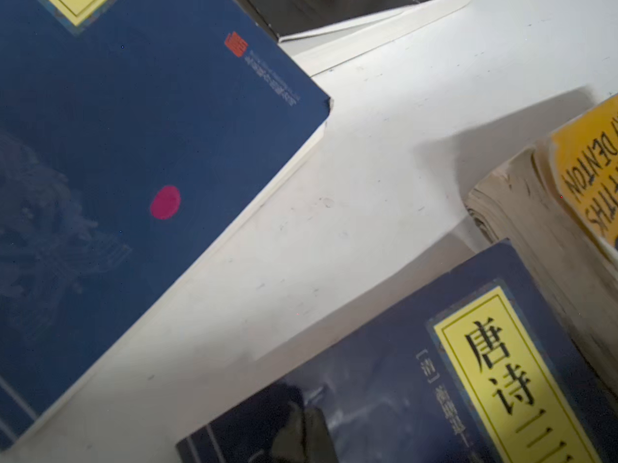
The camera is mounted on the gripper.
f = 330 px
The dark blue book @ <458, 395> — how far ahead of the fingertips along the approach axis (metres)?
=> 0.007 metres
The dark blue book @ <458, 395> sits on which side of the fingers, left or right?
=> right
